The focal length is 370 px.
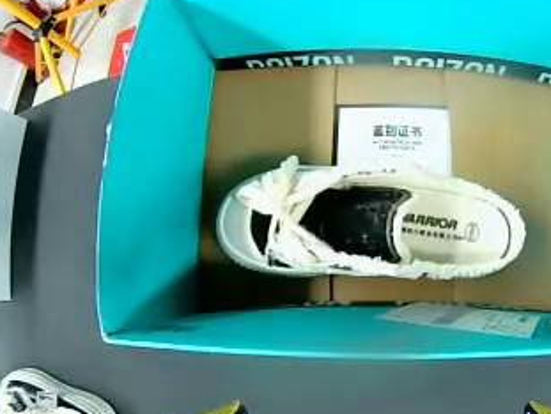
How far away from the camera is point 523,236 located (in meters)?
0.255

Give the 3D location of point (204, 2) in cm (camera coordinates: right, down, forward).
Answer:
(-7.9, -19.0, 30.8)

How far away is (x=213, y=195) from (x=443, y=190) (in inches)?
8.97

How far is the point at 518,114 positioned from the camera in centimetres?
31.6

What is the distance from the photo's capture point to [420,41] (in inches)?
12.57

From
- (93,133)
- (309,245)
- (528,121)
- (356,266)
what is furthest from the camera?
(93,133)

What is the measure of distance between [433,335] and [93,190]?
0.438 metres

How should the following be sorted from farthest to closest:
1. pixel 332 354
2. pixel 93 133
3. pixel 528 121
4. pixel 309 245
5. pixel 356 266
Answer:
1. pixel 93 133
2. pixel 528 121
3. pixel 309 245
4. pixel 356 266
5. pixel 332 354

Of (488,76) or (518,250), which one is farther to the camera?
(488,76)

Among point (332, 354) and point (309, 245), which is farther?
point (309, 245)

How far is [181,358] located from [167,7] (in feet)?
1.141

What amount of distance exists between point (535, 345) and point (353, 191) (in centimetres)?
17.5

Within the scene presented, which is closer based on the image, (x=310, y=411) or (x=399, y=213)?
(x=399, y=213)

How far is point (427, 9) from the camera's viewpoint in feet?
0.916

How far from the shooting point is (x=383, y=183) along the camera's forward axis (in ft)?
0.903

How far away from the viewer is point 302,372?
0.335 meters

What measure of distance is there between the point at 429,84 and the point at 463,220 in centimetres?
15.5

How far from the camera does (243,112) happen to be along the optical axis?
15.75 inches

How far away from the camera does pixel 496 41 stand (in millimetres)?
287

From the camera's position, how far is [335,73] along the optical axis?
380 mm

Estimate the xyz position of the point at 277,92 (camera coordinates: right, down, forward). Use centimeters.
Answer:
(-0.4, -12.3, 39.4)

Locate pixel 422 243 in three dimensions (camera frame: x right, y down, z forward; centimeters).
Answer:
(12.1, 2.9, 29.0)

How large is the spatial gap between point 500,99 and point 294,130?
214 mm
